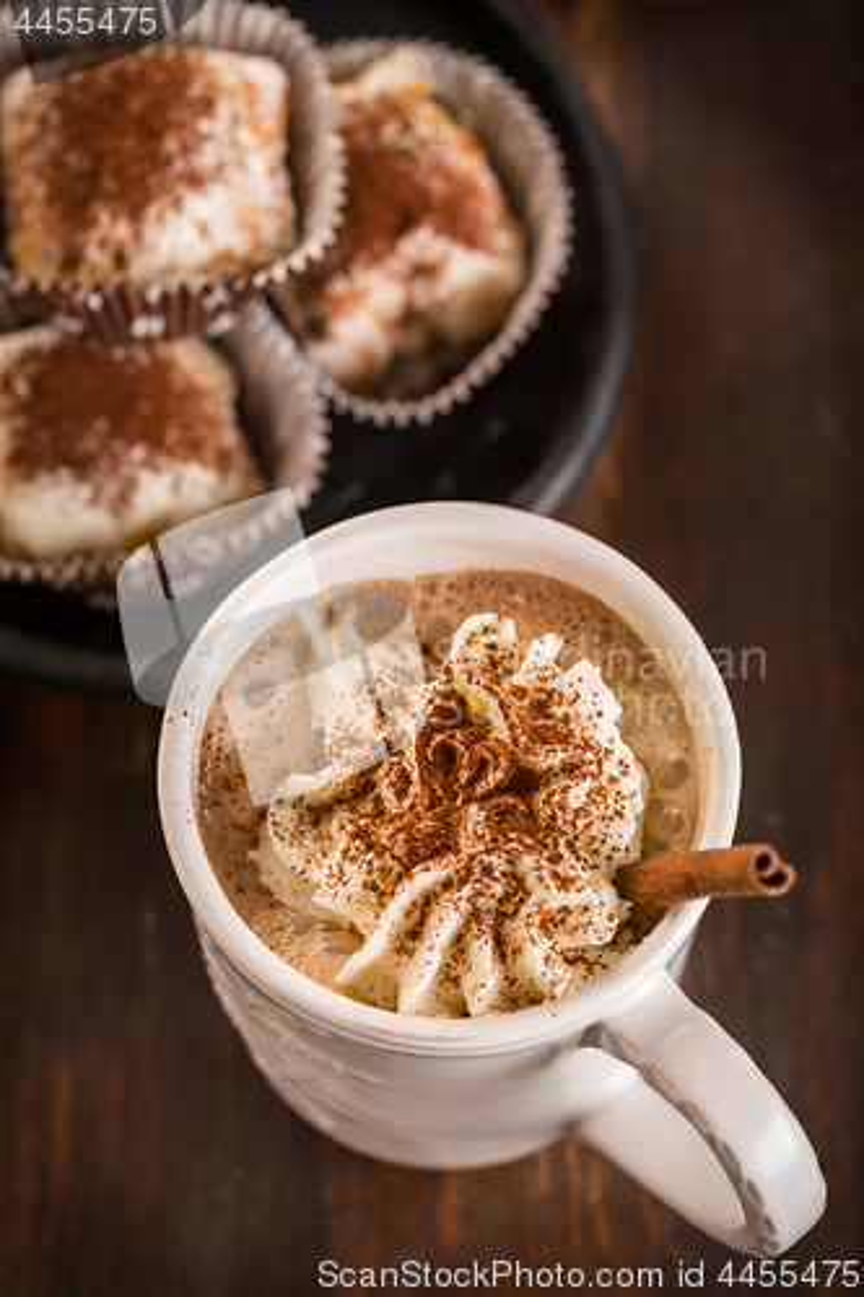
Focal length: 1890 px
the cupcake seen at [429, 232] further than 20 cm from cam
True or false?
true
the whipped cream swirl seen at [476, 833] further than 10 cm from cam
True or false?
true
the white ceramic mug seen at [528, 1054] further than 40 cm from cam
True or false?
false
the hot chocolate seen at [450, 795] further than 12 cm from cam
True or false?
true
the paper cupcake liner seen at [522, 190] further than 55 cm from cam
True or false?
false
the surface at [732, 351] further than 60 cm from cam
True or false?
false
